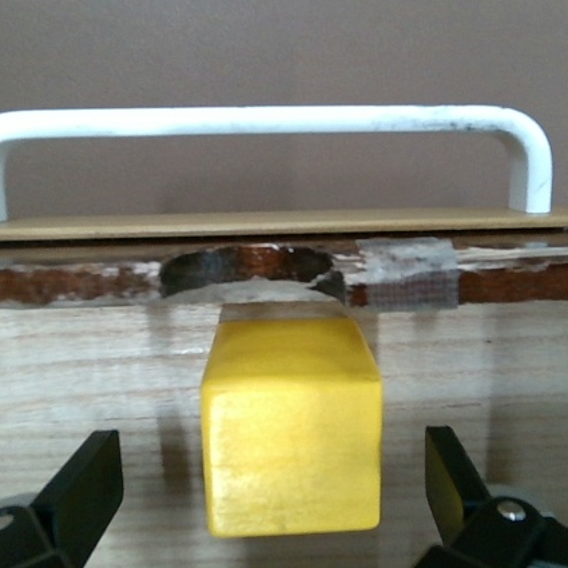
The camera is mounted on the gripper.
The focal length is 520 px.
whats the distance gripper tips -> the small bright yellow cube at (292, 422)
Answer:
31 millimeters
